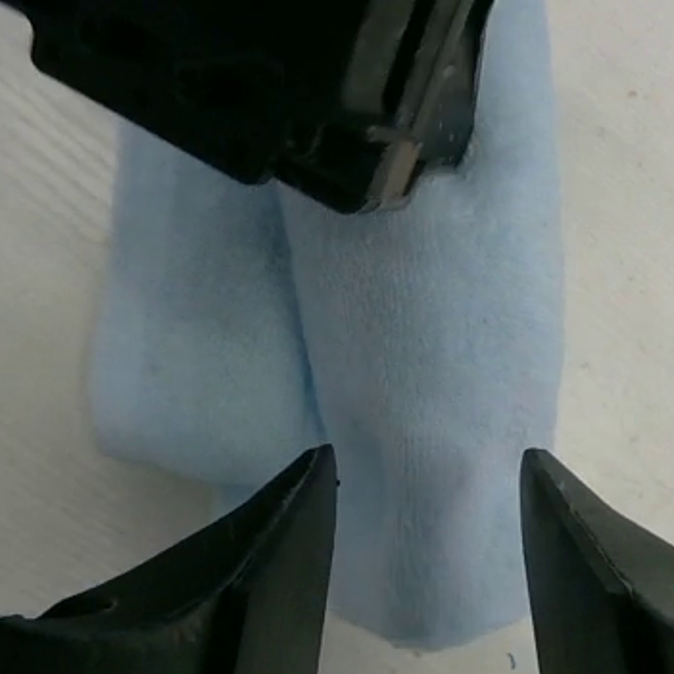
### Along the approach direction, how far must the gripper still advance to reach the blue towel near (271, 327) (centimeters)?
~6.6 cm

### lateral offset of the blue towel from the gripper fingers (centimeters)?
left 4.5 cm

